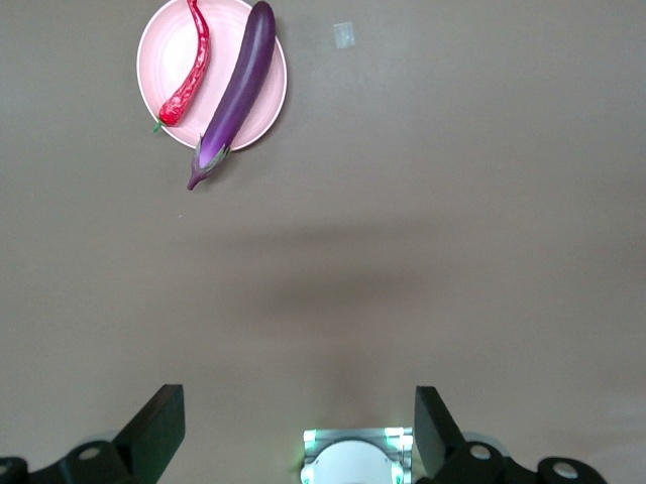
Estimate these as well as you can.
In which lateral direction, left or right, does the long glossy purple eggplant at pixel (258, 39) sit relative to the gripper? Easy: left.
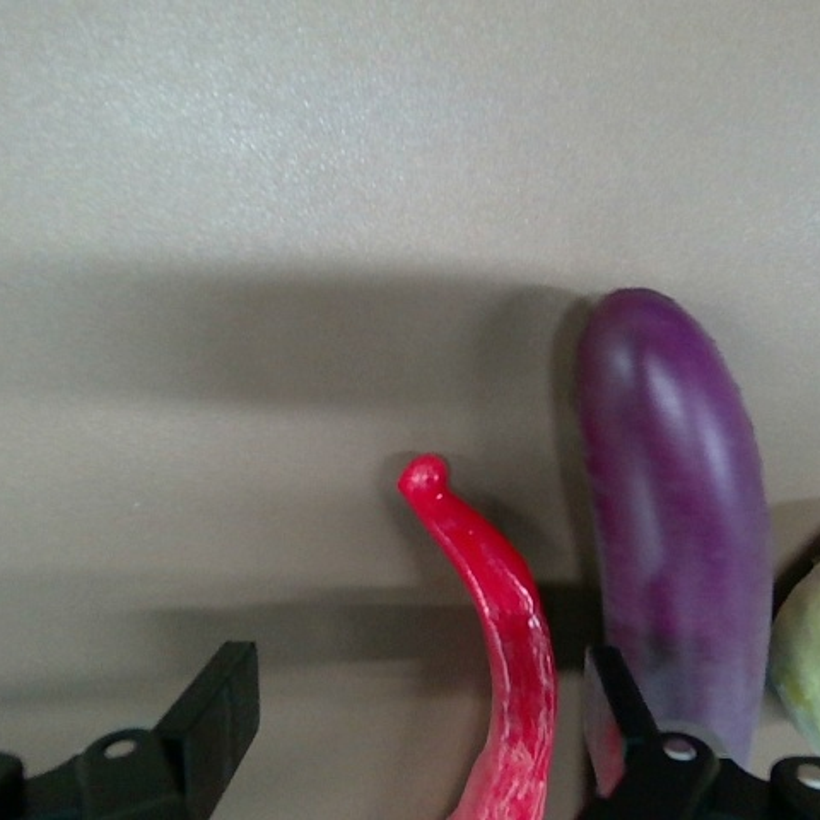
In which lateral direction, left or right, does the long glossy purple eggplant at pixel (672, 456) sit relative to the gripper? Easy: right.
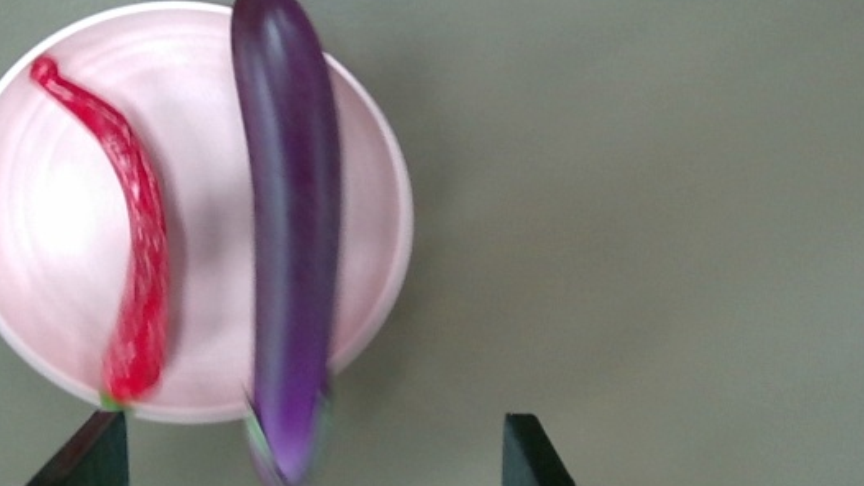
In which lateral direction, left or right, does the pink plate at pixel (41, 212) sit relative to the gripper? Easy: left.
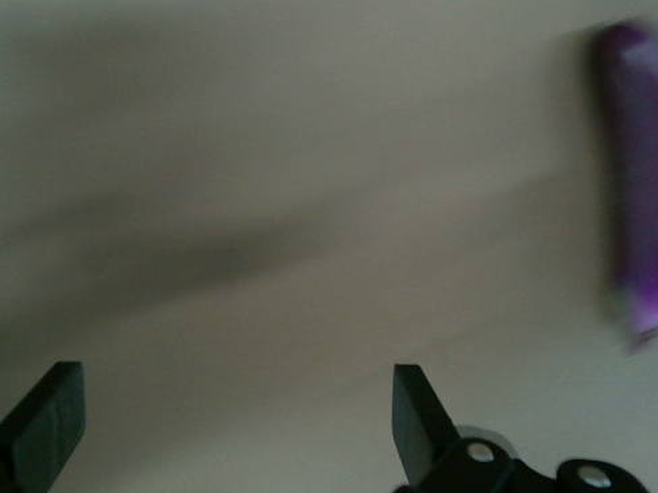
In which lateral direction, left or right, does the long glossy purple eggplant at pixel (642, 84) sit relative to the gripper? Easy: right.
